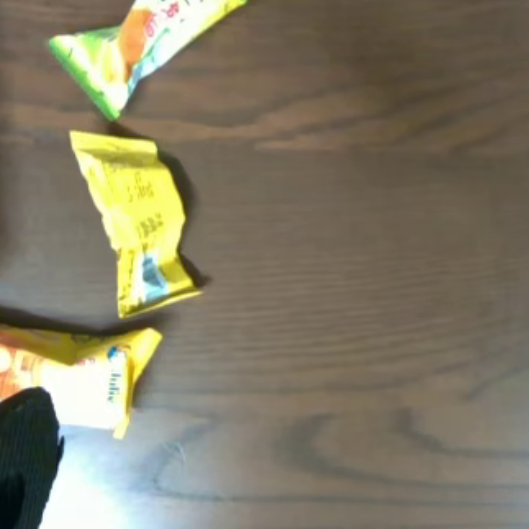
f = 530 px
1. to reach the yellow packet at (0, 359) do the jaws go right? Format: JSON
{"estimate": false}
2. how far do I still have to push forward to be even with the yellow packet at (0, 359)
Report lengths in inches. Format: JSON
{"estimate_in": 6.0}
